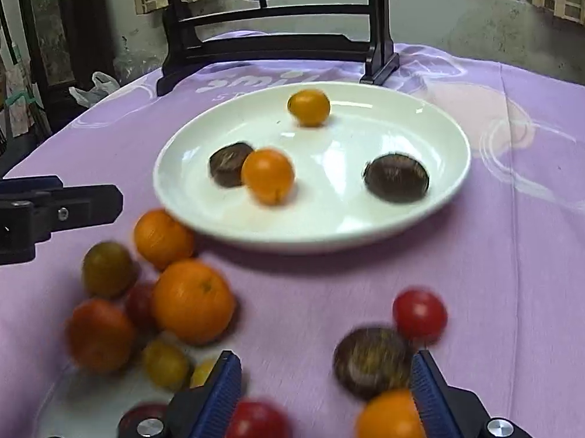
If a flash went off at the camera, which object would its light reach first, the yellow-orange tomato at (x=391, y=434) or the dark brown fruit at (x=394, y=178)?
the yellow-orange tomato
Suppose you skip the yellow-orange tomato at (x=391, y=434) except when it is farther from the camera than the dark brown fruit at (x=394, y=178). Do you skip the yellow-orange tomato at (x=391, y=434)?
yes
